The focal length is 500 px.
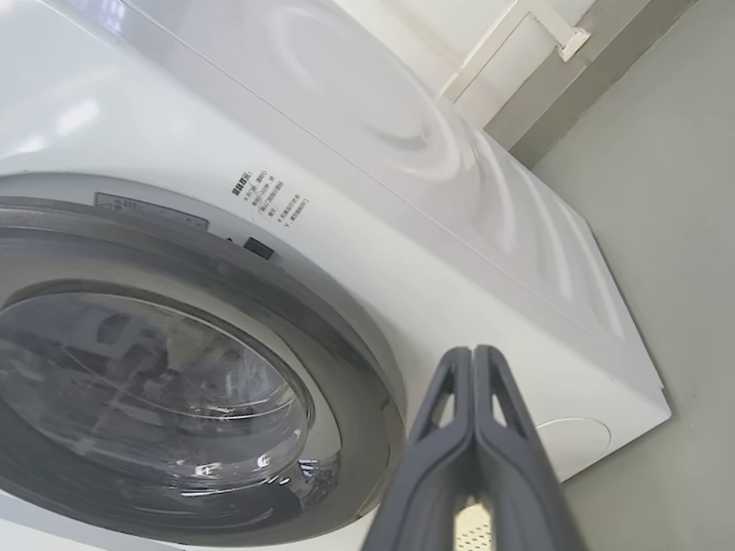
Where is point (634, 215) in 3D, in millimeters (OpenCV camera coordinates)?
(377, -86, 650)

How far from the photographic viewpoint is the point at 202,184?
34.4 centimetres

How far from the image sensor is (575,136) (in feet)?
2.932

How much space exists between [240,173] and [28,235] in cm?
12.9

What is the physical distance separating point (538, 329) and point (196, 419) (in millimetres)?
348

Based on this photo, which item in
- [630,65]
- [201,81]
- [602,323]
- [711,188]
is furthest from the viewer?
[630,65]

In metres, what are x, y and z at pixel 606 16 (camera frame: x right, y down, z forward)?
(0.453, -0.496, 0.879)

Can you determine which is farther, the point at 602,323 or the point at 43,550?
the point at 43,550

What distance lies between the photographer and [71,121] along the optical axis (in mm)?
329

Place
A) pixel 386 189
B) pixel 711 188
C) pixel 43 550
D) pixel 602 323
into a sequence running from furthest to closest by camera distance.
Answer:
pixel 43 550
pixel 711 188
pixel 602 323
pixel 386 189

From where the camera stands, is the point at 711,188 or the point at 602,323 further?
the point at 711,188

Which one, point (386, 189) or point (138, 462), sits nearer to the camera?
point (386, 189)

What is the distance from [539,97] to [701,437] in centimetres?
72.0

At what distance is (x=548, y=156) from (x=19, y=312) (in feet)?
2.793

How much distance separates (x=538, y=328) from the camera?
1.265 feet

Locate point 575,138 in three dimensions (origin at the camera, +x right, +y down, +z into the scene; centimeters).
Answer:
(39.1, -26.0, 88.8)

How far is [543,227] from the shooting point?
545 mm

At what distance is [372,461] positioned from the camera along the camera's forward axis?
42.5 centimetres

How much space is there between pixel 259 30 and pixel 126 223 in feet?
0.652

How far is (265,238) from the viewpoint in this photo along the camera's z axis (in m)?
0.364

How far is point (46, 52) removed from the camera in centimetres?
30.6

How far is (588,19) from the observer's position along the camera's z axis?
937 millimetres

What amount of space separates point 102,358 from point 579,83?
0.842 meters
